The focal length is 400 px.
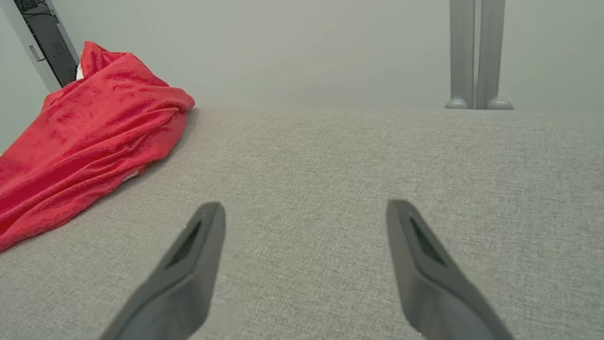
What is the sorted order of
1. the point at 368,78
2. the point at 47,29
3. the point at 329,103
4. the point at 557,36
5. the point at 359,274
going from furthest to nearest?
1. the point at 47,29
2. the point at 329,103
3. the point at 368,78
4. the point at 557,36
5. the point at 359,274

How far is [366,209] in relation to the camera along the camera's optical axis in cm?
28.6

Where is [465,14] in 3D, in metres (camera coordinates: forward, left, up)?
(0.634, -0.253, 0.241)

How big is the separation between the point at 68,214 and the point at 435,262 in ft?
1.21

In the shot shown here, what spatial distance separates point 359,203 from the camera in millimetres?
294

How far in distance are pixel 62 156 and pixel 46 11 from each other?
35.28 inches

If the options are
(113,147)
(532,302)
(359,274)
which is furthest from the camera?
(113,147)

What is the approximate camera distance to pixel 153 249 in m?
0.30

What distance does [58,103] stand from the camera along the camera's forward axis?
0.42 metres

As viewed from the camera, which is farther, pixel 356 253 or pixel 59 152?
pixel 59 152

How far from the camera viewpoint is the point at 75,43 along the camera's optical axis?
1.07 m

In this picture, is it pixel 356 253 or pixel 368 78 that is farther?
pixel 368 78

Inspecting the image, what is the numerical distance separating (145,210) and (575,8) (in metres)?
0.62

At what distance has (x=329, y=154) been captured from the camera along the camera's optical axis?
1.202 ft

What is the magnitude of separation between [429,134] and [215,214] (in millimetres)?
301

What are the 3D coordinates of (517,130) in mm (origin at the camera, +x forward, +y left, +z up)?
(347, -182, 33)

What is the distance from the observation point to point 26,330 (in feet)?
0.88

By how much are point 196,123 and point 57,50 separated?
862mm

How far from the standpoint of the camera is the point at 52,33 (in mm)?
1086

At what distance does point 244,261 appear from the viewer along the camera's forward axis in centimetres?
27.0

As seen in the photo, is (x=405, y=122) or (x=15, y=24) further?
(x=15, y=24)

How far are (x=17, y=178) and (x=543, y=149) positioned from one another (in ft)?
1.60

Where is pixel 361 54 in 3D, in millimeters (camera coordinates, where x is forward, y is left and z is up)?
(740, -109, 209)
